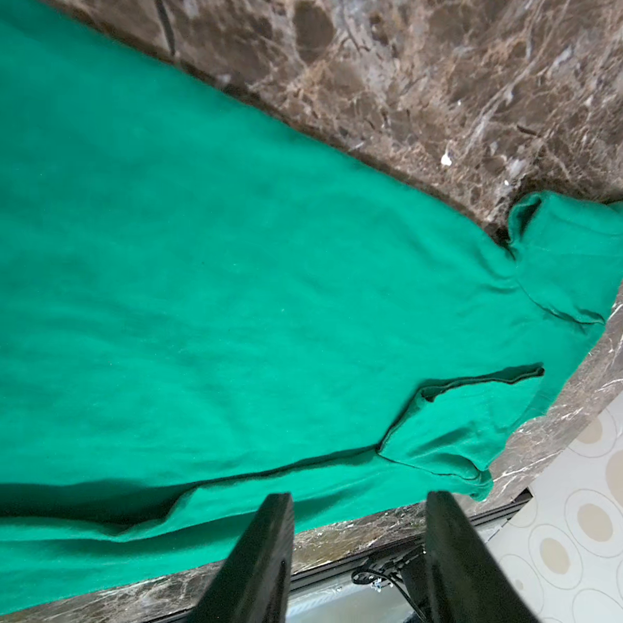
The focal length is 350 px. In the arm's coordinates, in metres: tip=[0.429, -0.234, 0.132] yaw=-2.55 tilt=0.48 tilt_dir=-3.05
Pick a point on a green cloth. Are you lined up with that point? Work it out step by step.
Green cloth: pixel (179, 319)
Going straight down, the gripper lands at: (263, 280)
Gap right in the picture ≈ -0.041 m
Gap up in the picture ≈ -0.009 m
Picture right, in the arm's axes = (cos(yaw), sin(yaw)) = (cos(-2.55), sin(-2.55)) = (-0.830, -0.558)
Picture up, in the arm's axes = (-sin(yaw), cos(yaw)) = (0.558, -0.830)
Move = gap right · picture right + gap up · picture up = -0.041 · (-0.830, -0.558) + (-0.009) · (0.558, -0.830) = (0.029, 0.030) m
Target = tip + move = (0.429, -0.234) + (0.029, 0.030) = (0.458, -0.204) m
Distance to move = √(0.029² + 0.030²) = 0.042 m
Lined up (within 0.02 m)? 0.042 ≥ 0.02, so no
